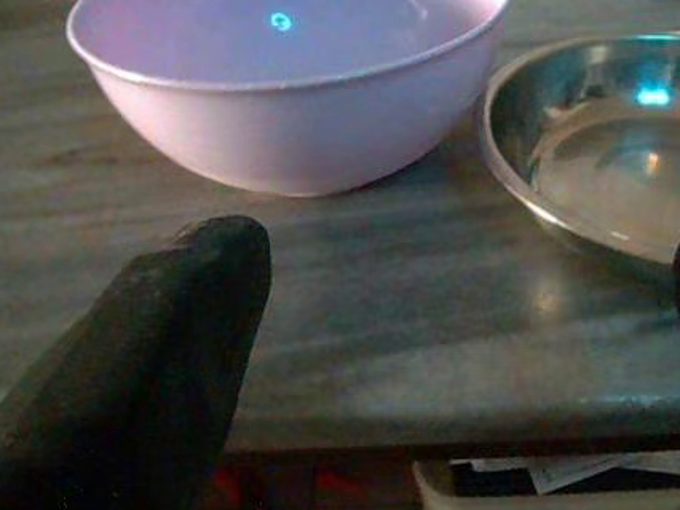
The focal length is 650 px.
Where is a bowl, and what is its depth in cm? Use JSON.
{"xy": [288, 61], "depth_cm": 27.3}
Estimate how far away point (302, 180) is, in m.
0.203
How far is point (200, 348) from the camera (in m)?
0.074
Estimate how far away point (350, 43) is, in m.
0.275
